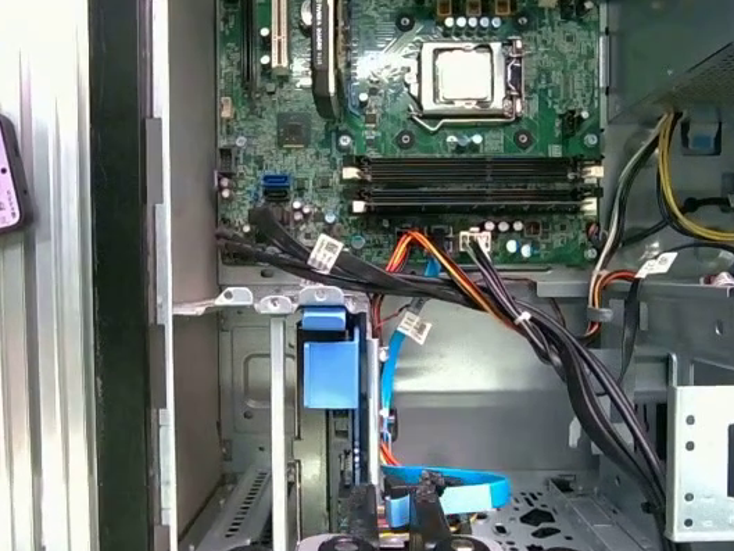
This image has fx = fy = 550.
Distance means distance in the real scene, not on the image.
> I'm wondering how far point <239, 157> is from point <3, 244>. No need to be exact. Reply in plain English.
That's roughly 176 mm.
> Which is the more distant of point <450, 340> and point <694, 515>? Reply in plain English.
Point <450, 340>, it's more distant.
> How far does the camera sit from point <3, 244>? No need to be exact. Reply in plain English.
Its depth is about 369 mm.
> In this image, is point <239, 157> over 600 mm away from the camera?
no
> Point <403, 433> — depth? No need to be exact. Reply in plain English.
It's 371 mm away.
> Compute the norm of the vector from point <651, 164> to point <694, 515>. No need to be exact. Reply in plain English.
Just about 232 mm.
